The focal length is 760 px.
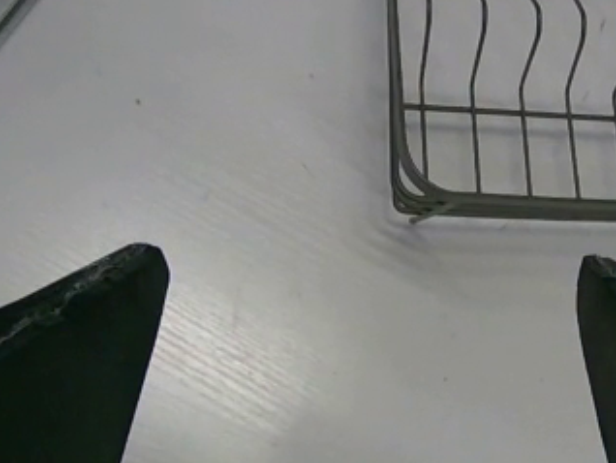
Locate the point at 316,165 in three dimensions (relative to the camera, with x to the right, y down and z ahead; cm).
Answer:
(0.6, -3.7, 42.6)

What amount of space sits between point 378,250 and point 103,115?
6.50 inches

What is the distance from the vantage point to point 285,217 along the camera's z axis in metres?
0.417

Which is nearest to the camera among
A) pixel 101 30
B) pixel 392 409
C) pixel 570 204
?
pixel 570 204

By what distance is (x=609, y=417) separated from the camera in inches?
4.86

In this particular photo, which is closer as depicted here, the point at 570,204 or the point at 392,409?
the point at 570,204

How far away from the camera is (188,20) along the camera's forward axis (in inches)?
17.33

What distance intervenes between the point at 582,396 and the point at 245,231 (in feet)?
0.671

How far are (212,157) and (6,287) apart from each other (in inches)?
4.71

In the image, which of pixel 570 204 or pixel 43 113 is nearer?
pixel 570 204

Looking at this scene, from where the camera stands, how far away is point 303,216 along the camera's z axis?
41.8 cm

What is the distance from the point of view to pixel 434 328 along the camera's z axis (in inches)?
16.16

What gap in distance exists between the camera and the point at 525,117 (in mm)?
448

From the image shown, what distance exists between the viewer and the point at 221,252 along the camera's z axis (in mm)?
409

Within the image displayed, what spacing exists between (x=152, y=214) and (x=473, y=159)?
0.182 metres

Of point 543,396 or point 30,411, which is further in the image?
point 543,396

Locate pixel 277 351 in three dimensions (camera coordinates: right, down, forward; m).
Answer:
(-0.014, 0.061, 0.399)

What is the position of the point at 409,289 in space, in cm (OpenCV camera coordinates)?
(5.6, 3.1, 41.4)

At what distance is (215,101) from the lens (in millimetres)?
429

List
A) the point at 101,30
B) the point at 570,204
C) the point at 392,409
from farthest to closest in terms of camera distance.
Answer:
the point at 101,30, the point at 392,409, the point at 570,204

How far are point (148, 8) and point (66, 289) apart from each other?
34.8cm

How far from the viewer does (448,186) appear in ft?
1.416

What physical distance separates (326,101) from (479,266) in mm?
128
